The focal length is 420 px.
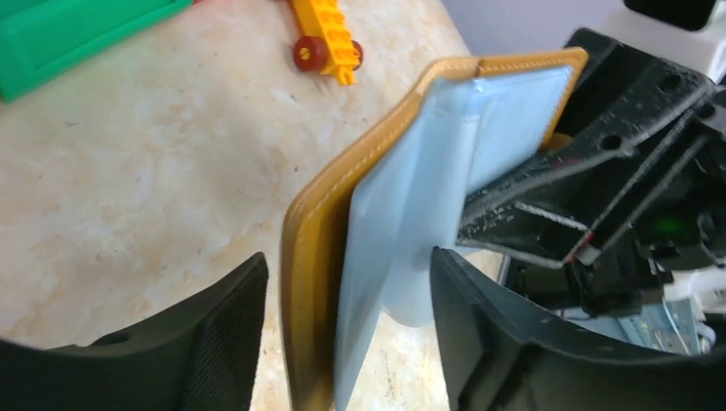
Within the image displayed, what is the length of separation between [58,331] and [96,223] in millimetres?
52

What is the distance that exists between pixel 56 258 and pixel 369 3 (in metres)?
0.388

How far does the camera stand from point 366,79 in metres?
0.410

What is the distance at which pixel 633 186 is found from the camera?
0.202 meters

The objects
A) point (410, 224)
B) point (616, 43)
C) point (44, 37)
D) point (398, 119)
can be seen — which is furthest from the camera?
point (616, 43)

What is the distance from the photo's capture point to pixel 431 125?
0.420ft

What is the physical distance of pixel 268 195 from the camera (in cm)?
28.7

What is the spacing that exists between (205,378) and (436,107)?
9.4 centimetres

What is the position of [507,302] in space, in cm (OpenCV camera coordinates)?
(3.3, 2.2, 9.7)

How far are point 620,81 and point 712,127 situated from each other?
41mm

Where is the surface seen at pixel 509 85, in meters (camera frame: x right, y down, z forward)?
(0.048, -0.040, 0.140)

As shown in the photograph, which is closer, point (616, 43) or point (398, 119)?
point (398, 119)

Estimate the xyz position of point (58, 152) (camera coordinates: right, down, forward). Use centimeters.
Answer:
(-14.8, -2.6, 20.0)

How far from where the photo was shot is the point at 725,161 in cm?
23.2

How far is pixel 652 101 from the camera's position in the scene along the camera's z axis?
0.174m

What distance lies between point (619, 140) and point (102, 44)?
237 millimetres

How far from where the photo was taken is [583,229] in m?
0.197

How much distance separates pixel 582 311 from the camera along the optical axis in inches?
18.67

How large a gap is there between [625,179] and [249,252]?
207 millimetres

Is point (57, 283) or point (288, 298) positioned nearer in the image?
point (288, 298)

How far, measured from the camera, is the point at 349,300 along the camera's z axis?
120 mm

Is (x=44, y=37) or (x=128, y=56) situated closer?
(x=44, y=37)

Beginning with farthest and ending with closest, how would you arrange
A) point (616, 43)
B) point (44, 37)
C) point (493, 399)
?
point (616, 43)
point (44, 37)
point (493, 399)
